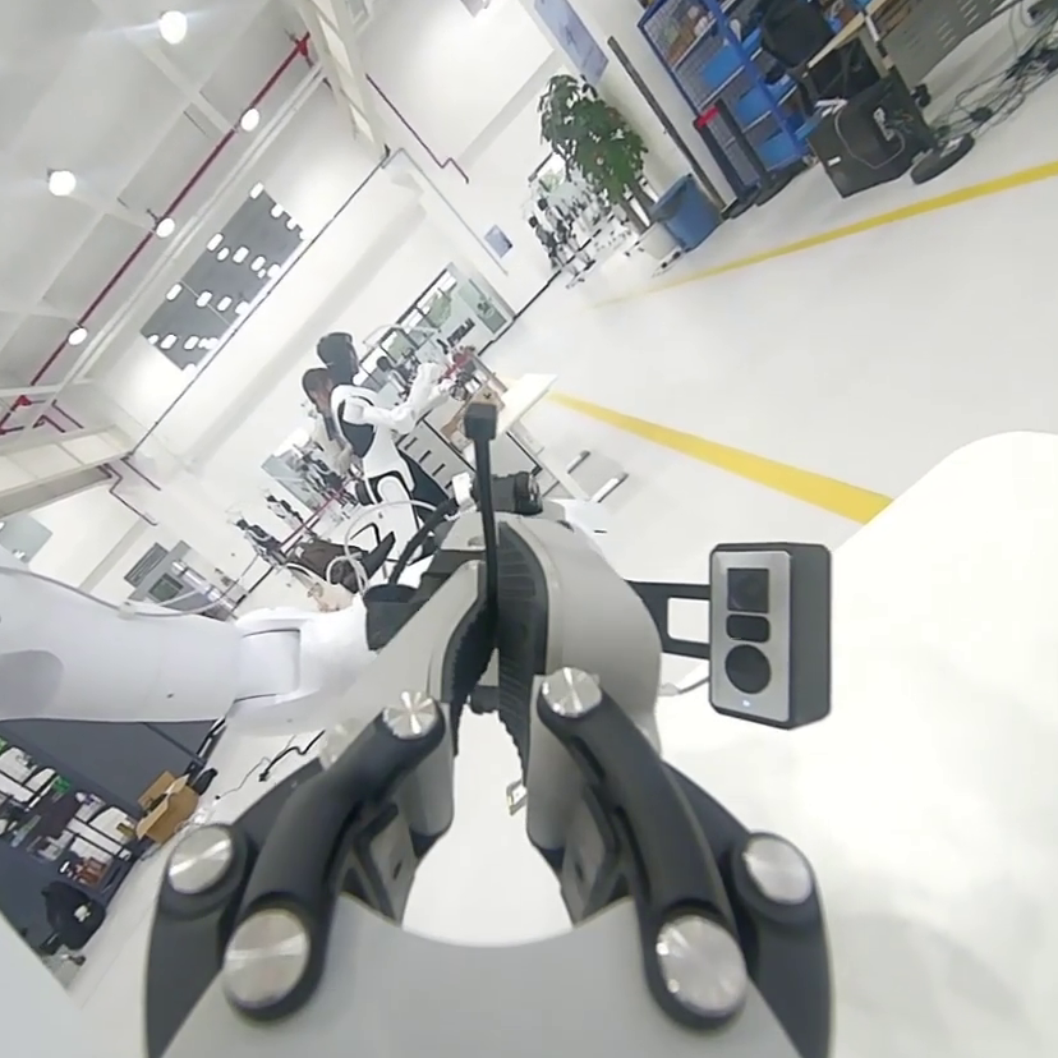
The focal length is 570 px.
Compared to the red pipe @ (22,396), which way vertically is the potted green plant @ (596,143) in the image, down or up? Answer: Up
To get to the potted green plant @ (596,143), must the red pipe @ (22,396) move right or left in the picture? Answer: Right
